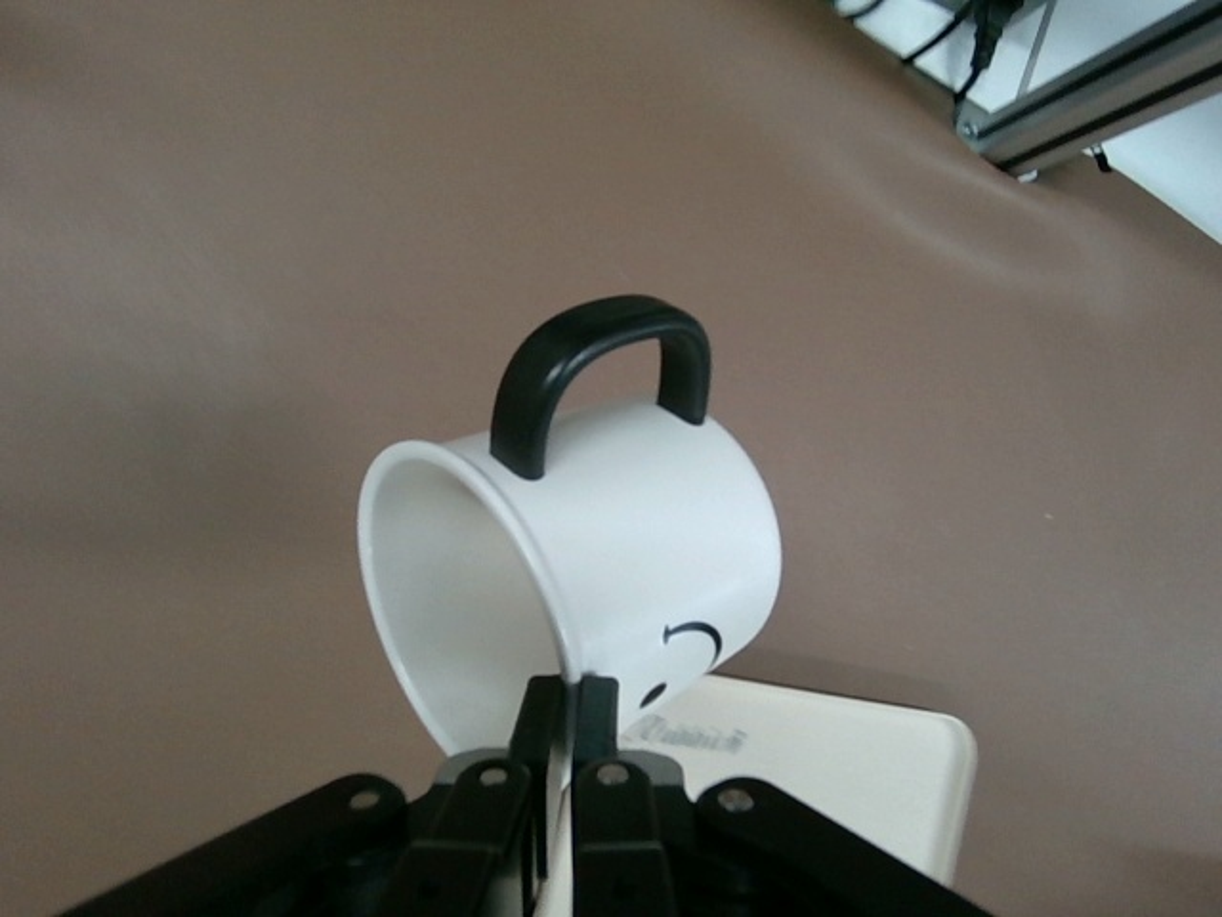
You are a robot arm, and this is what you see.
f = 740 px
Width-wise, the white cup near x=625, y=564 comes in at 11 centimeters.
